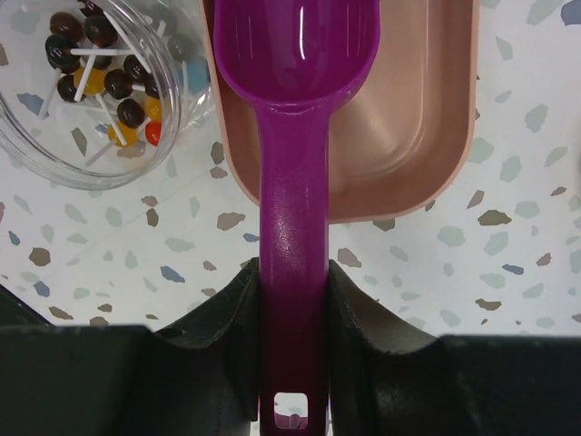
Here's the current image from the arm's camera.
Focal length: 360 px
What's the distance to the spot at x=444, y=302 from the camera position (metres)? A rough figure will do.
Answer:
0.26 m
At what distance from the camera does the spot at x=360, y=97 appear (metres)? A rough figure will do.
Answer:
0.19 m
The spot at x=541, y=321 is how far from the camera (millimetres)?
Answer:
267 mm
